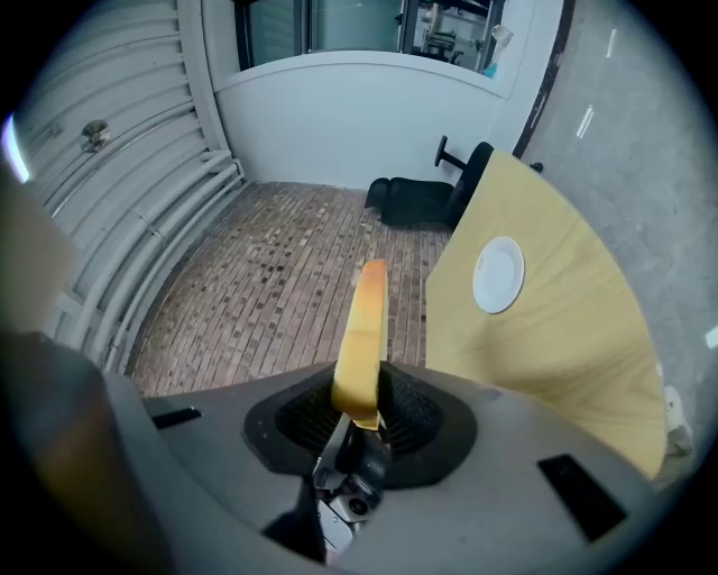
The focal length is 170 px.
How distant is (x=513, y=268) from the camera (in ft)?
0.802

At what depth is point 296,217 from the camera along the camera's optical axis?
1.273 metres

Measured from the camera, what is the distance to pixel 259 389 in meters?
0.064

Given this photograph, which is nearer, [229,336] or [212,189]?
[229,336]

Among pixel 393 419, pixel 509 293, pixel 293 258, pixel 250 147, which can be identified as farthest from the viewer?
pixel 250 147

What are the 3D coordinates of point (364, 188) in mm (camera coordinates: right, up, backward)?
(42, 917, -1511)

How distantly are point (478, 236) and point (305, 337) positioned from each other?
0.807 m

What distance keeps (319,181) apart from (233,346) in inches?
62.95

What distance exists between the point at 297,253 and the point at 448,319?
951 millimetres

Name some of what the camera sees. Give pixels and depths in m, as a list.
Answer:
- plate (499,273): 0.283 m

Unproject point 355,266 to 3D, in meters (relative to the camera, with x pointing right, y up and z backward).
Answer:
(-0.028, 0.101, -1.030)

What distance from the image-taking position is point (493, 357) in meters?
0.259

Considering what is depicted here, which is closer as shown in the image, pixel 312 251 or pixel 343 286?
pixel 343 286

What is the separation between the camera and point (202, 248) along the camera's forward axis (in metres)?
1.081

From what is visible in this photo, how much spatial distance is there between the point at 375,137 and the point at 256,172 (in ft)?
4.461

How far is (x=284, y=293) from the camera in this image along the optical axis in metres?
0.913

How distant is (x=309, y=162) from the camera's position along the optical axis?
4.512ft

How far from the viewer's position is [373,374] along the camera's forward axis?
90mm
